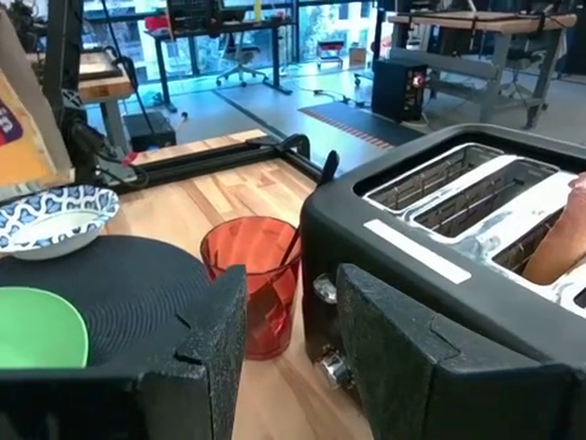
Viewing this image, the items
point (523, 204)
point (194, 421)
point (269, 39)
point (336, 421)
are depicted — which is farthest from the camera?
point (269, 39)

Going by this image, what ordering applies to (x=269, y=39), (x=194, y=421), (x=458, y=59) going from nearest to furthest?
(x=194, y=421), (x=458, y=59), (x=269, y=39)

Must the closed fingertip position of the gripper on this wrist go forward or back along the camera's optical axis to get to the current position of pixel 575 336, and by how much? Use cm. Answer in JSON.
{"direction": "forward", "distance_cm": 7.8}

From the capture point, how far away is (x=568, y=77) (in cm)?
475.4

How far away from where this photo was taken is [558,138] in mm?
3254

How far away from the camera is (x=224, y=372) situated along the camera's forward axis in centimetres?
7.3

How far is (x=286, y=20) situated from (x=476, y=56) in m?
2.19

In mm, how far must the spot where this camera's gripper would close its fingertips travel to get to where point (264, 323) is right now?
251

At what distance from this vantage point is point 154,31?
4.01 meters

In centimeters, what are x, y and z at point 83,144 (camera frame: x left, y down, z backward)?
(33.0, -11.8, -59.9)

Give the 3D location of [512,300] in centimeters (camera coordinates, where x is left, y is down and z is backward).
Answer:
(-11.0, 4.0, -20.9)

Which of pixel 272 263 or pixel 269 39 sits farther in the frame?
pixel 269 39

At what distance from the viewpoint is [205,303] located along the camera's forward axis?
81mm

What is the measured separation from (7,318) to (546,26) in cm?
380.1

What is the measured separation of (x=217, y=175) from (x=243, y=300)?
0.66m

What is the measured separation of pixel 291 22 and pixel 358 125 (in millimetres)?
1952

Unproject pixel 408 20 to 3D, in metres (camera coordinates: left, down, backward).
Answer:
(-0.992, -1.732, -3.512)

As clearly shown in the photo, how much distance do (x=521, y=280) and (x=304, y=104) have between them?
4.19 meters

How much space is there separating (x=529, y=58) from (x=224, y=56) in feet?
10.87

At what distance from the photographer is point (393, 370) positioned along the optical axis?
0.07m

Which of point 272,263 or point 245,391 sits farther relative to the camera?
point 272,263

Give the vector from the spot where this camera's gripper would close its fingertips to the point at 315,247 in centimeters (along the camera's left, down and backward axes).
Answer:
(-1.4, 0.2, -18.6)

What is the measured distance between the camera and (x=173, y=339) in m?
0.07

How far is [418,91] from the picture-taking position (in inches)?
142.95

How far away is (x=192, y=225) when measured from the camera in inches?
23.05

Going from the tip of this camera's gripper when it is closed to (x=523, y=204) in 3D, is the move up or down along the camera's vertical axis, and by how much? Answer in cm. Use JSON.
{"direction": "up", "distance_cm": 2.9}

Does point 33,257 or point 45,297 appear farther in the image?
point 33,257
